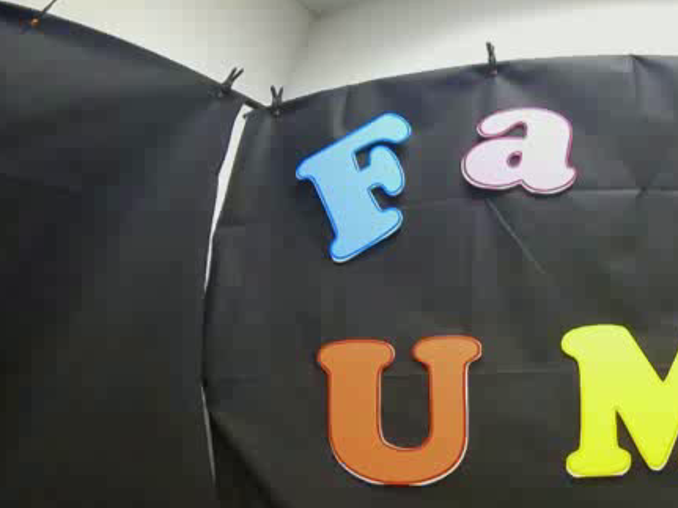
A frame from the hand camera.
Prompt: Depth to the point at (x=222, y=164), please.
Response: That's 116.1 centimetres.

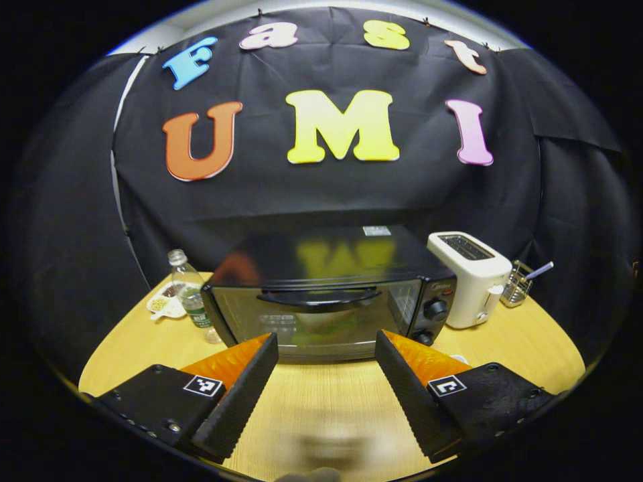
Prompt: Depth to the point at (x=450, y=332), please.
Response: That's 32.1 centimetres.

